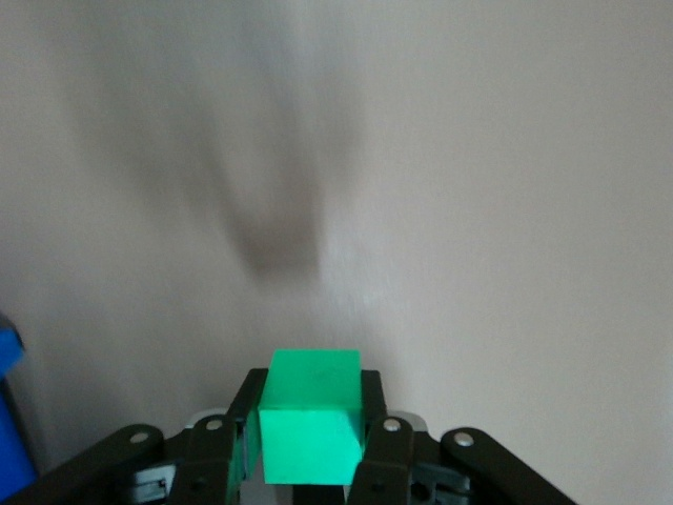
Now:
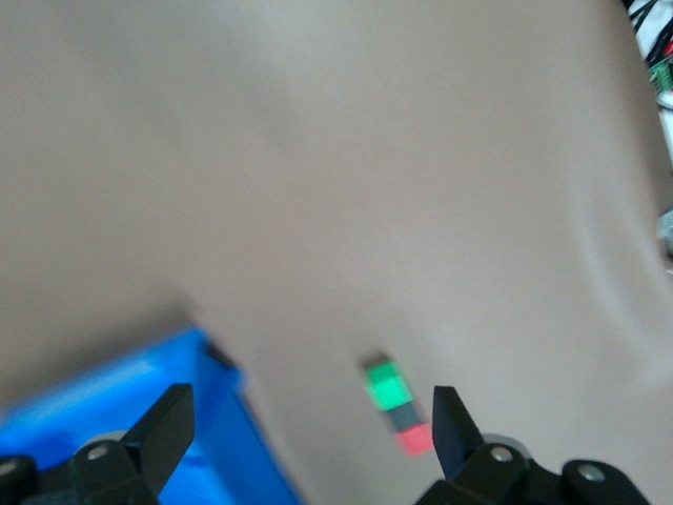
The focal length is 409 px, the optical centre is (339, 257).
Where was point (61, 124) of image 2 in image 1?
out of view
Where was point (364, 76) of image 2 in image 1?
out of view
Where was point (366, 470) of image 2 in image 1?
out of view
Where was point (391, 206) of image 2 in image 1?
[414, 110]
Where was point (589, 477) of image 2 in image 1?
on the gripper
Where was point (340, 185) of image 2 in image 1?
[330, 19]
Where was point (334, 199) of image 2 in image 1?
[309, 45]
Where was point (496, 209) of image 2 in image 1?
[586, 193]
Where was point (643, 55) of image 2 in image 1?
out of view
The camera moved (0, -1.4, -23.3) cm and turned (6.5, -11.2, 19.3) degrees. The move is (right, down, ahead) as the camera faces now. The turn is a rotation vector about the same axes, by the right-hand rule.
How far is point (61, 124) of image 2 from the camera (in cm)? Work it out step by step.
Match in image 1: out of view, so can't triangulate
Estimated depth ~ 43.3 cm
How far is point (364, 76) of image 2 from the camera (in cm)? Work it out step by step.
Match in image 1: out of view, so can't triangulate
Estimated depth ~ 41.6 cm
